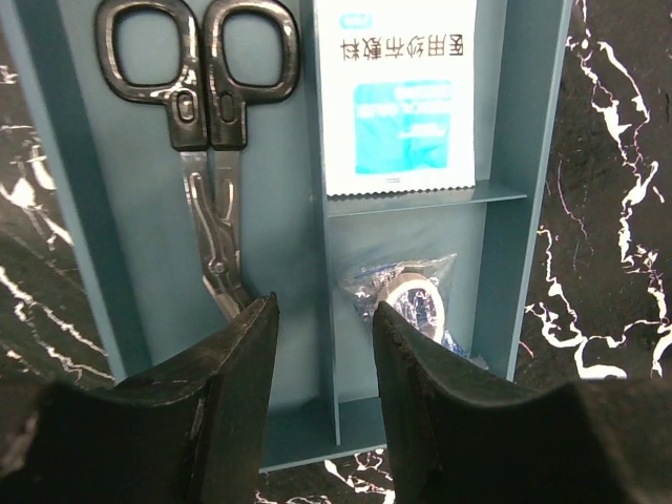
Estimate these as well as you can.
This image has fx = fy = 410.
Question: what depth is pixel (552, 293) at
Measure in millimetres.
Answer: roughly 200 millimetres

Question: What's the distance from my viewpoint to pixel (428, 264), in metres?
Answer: roughly 0.171 metres

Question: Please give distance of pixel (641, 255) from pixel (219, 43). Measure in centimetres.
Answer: roughly 21.4 centimetres

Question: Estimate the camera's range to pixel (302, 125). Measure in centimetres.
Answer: roughly 14.7 centimetres

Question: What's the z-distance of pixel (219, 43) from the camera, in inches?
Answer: roughly 5.1 inches

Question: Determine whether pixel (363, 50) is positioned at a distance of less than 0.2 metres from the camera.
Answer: yes

